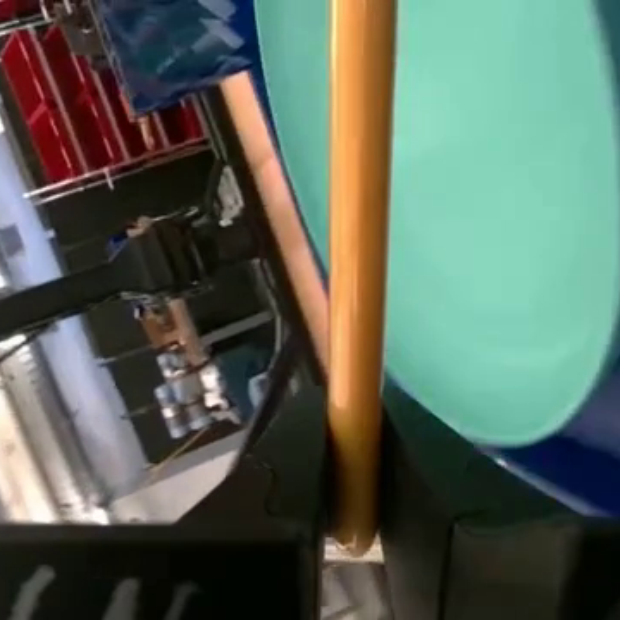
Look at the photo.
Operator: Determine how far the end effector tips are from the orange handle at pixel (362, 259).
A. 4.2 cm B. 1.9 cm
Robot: A
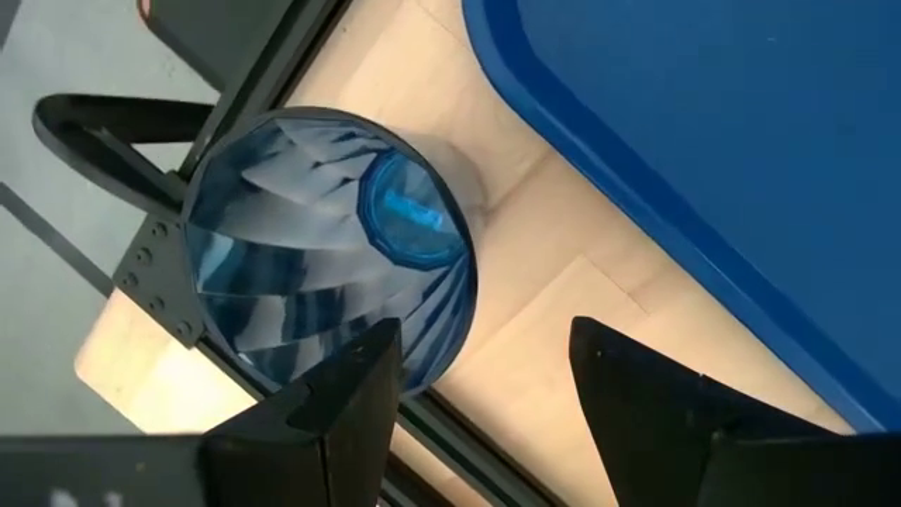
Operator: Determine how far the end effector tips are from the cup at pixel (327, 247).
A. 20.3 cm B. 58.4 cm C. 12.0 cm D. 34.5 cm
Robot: C
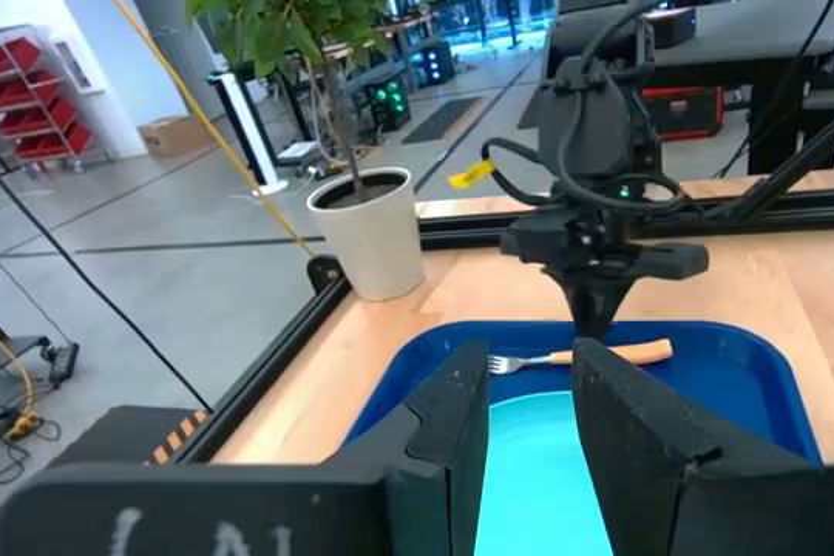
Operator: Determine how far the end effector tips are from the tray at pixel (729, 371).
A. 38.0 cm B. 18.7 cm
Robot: A
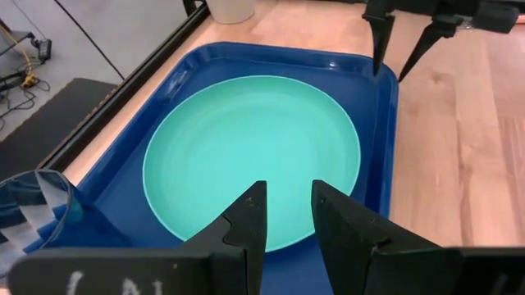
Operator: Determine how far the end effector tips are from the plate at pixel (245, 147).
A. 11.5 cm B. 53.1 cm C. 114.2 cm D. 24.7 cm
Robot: D
